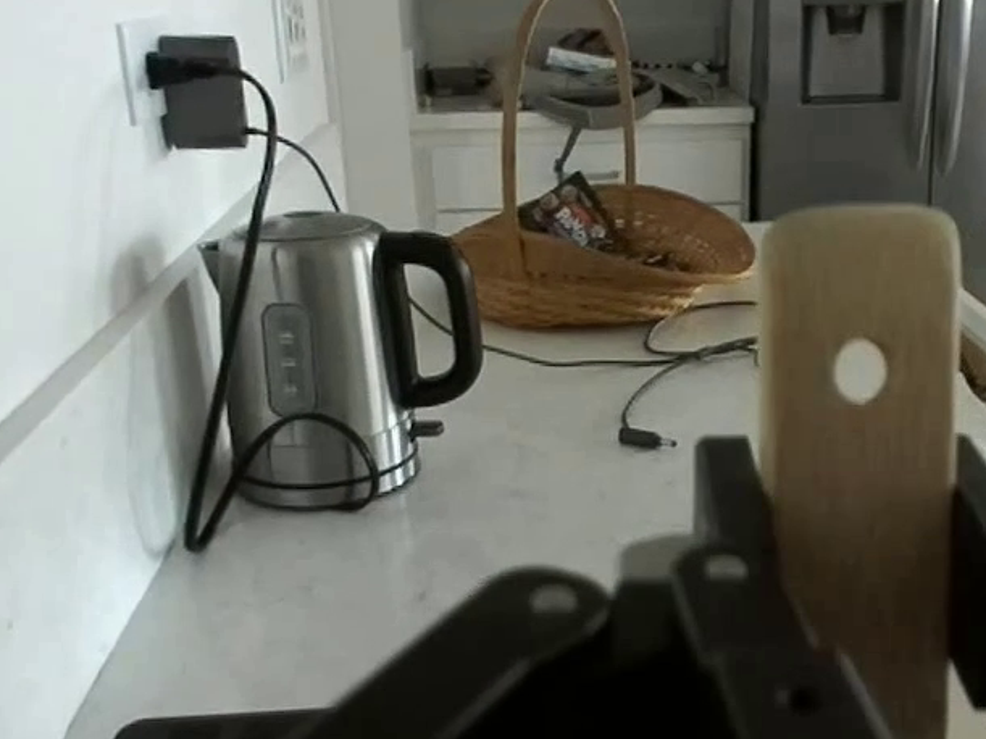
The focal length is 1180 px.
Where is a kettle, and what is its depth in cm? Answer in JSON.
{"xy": [330, 386], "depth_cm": 80.5}
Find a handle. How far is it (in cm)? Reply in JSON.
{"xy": [409, 249], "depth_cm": 82.2}
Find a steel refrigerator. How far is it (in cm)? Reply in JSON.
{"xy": [948, 7], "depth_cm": 265.4}
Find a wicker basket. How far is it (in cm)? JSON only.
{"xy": [552, 286], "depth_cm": 116.1}
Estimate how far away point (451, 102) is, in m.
2.864
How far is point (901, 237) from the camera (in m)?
0.140
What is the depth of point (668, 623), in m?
0.124
